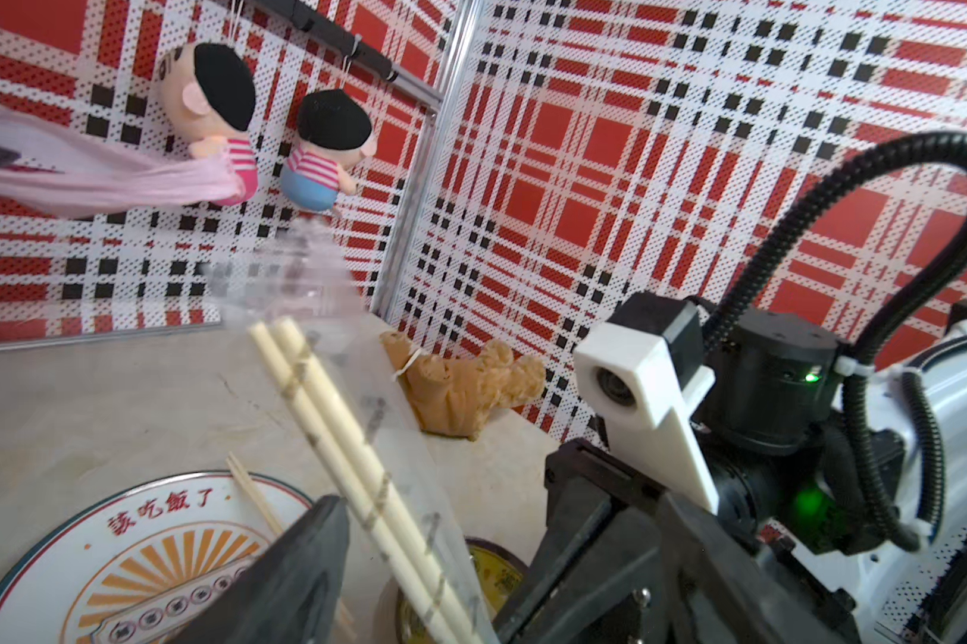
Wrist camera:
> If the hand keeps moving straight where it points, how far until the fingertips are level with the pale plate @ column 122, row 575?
10.6 centimeters
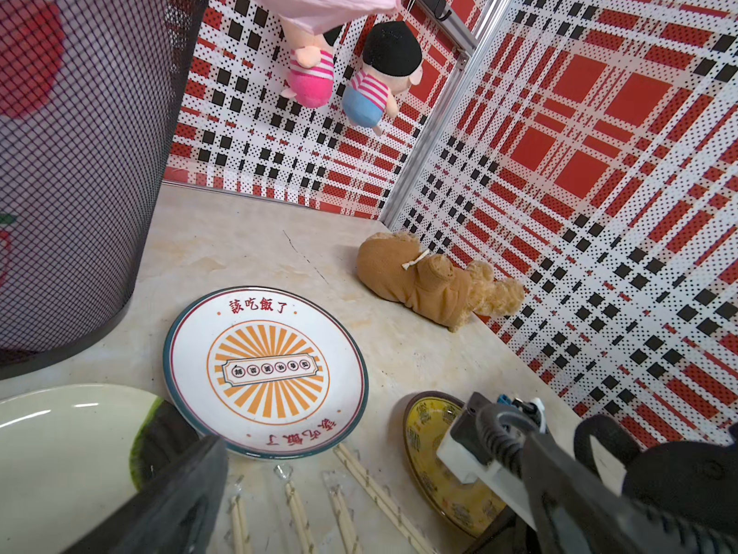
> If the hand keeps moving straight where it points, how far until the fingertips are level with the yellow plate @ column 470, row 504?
11.7 centimeters
